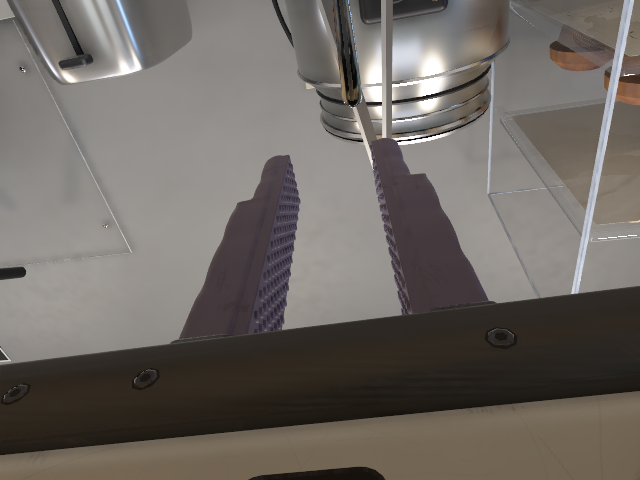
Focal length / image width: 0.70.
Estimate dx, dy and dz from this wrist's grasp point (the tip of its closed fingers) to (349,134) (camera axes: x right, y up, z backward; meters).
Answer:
(0.028, 0.094, -0.332)

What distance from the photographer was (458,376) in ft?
0.216

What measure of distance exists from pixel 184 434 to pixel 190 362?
0.53 inches

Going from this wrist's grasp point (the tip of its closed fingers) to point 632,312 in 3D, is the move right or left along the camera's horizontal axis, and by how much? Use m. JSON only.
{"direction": "right", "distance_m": 0.042}

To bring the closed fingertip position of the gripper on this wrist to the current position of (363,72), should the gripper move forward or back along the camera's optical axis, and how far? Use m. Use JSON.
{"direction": "forward", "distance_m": 0.258}

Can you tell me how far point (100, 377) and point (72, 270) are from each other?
1.203 metres

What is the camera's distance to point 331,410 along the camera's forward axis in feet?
0.212

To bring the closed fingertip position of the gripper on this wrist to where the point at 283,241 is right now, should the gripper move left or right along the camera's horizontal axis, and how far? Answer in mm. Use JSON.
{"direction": "left", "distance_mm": 19}

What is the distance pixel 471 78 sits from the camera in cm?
49.6

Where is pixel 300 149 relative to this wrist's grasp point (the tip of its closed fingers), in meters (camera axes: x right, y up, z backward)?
(-0.045, 0.150, -0.702)

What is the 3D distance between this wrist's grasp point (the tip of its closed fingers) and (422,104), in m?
0.327

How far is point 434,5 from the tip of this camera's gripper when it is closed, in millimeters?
283

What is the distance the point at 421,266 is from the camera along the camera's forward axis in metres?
0.109

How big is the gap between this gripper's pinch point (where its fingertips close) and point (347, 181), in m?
0.743

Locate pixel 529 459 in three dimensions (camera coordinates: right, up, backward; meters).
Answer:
(0.024, -0.025, -0.053)

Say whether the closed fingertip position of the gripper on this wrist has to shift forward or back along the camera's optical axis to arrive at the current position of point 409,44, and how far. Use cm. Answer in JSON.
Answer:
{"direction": "forward", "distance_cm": 23.3}

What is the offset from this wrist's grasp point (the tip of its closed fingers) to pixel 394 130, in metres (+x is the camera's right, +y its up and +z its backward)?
(0.077, 0.093, -0.306)

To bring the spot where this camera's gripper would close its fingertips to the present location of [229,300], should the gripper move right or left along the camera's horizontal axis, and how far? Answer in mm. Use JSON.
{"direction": "left", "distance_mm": 28}

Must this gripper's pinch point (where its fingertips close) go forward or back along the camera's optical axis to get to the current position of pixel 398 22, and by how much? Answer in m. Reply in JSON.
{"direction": "forward", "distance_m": 0.223}

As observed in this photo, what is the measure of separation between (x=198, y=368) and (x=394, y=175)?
10.4cm
